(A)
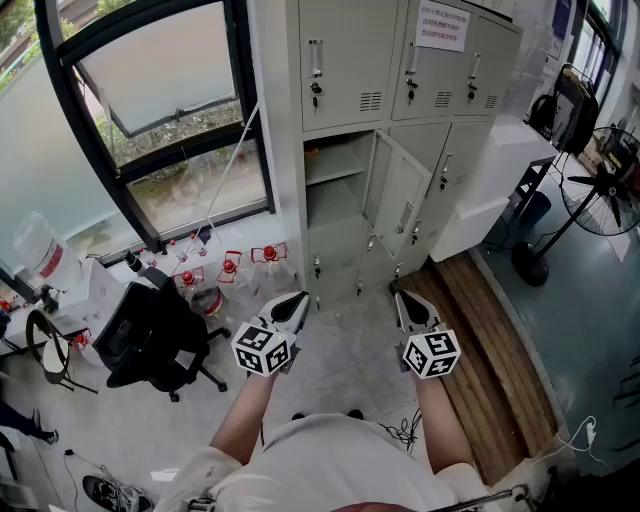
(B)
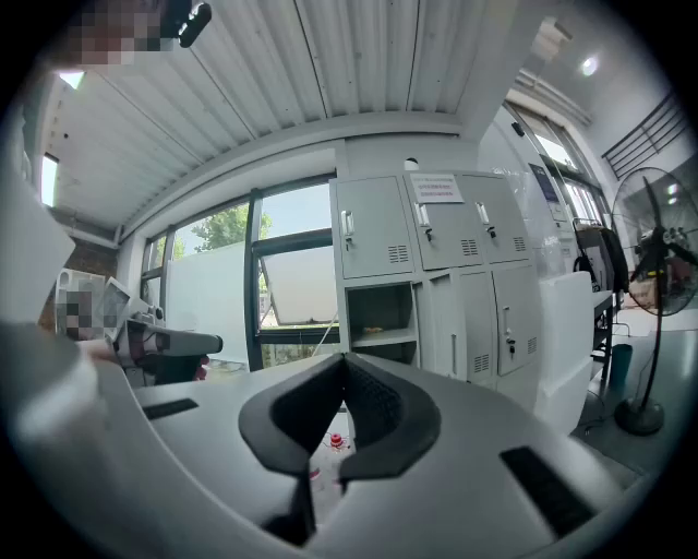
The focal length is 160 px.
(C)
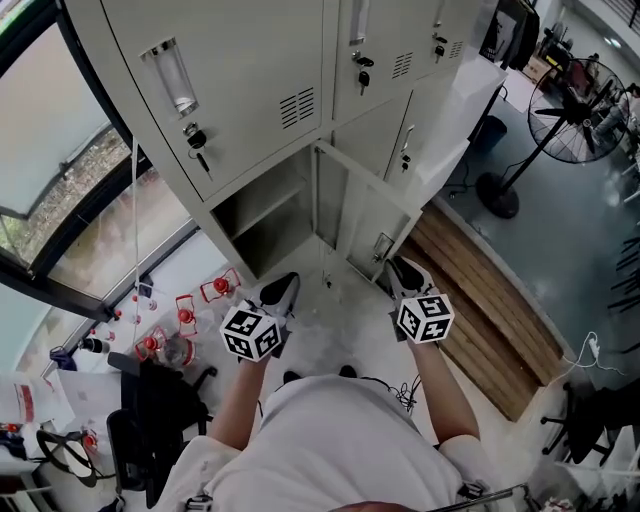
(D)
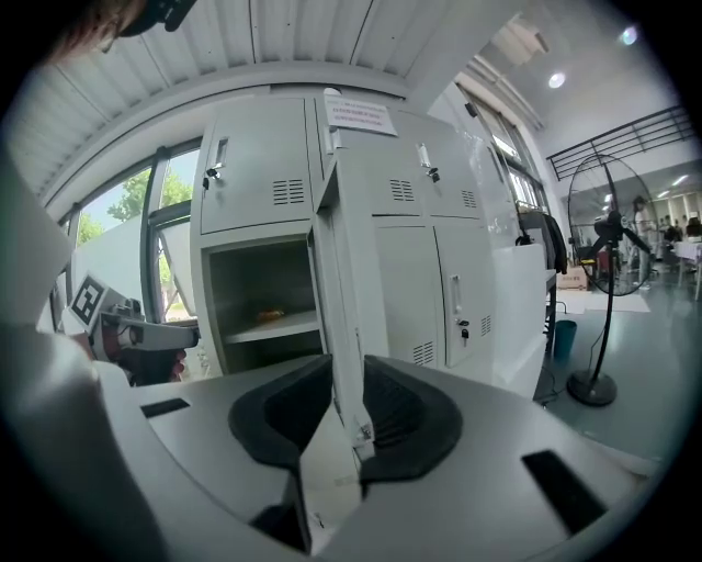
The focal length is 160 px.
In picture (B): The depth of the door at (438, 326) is 0.40 metres.
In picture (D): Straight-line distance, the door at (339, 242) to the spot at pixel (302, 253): 0.56 metres.
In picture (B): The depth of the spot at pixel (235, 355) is 1.44 metres.
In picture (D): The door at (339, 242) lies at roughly 0.20 metres from the camera.
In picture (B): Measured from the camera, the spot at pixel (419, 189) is 0.60 metres away.
